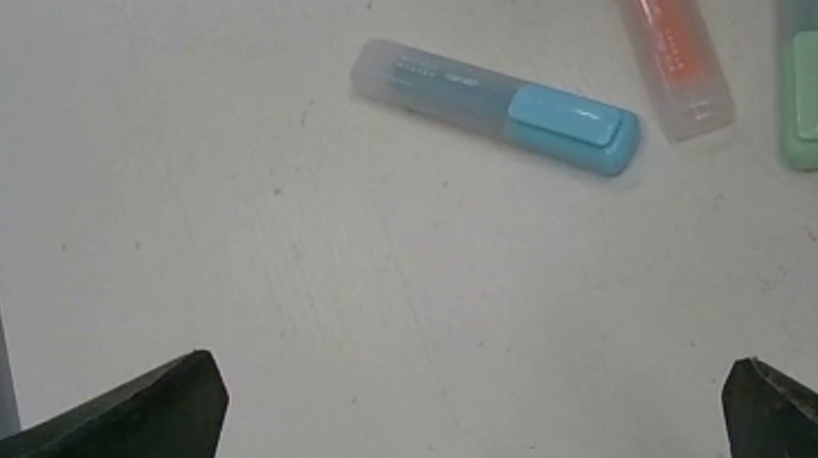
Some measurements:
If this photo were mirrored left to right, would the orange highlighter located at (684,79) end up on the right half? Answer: no
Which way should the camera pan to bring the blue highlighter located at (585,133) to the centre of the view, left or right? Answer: right
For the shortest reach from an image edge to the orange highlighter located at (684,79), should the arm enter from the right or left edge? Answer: right
